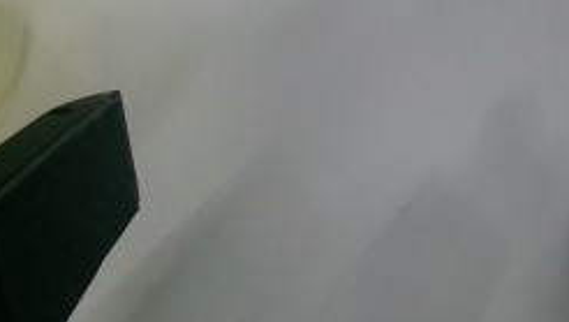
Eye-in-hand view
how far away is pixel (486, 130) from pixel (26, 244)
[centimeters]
10.5cm
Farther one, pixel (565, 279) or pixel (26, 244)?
pixel (565, 279)
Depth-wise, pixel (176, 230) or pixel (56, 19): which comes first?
pixel (176, 230)
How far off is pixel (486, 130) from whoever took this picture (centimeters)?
12.6cm
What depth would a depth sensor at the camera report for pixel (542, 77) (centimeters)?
13.0cm
